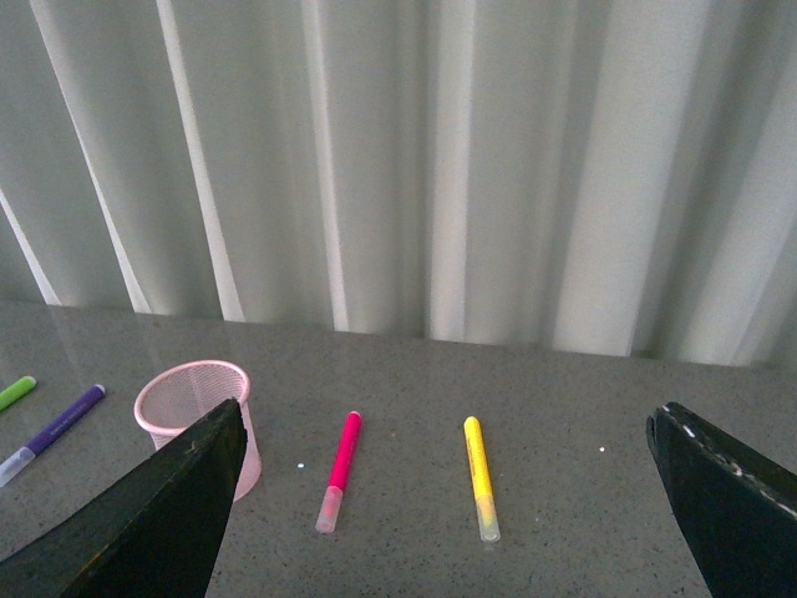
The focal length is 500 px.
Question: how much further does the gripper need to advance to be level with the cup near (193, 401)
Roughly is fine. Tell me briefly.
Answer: It's 267 mm.

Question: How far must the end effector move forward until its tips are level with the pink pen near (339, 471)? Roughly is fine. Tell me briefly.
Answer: The pink pen near (339, 471): 241 mm.

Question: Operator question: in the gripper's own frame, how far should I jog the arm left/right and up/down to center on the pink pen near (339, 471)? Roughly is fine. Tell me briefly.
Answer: Go 63 mm to the left and 290 mm down.

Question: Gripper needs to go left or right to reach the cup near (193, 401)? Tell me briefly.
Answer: Should be left.

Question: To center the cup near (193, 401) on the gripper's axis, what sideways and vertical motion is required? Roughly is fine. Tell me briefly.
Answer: Move 195 mm to the left and 230 mm down.

